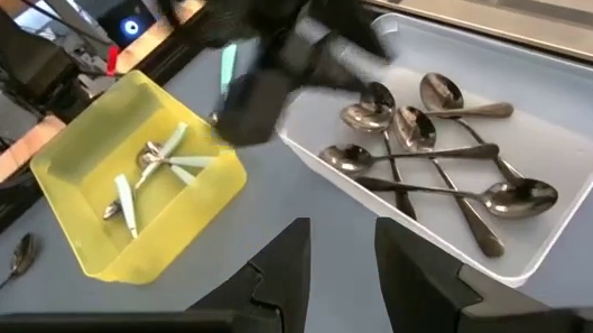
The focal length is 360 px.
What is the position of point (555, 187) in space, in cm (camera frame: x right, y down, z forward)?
(22.0, 1.8, 29.6)

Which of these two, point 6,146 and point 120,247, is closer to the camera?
point 120,247

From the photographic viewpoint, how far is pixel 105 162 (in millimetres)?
535

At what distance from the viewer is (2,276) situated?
0.497 metres

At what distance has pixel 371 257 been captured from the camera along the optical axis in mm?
325

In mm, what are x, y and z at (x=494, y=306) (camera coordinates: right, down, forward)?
(33, 23, 58)

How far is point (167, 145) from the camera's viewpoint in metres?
0.488

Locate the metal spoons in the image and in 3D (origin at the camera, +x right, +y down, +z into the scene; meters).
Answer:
(431, 160), at (0.133, -0.006, 0.353)

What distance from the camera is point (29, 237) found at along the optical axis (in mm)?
508

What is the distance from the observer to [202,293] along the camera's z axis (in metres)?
0.369

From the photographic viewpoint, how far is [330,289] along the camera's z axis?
0.323m

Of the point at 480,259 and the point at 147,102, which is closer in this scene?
the point at 480,259

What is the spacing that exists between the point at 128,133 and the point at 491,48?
482mm

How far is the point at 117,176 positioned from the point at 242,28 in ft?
1.147

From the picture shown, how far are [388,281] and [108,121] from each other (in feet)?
1.760

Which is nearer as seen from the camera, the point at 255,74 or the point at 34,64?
the point at 255,74

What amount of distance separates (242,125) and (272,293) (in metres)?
0.142

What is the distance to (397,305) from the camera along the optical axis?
8.6 centimetres
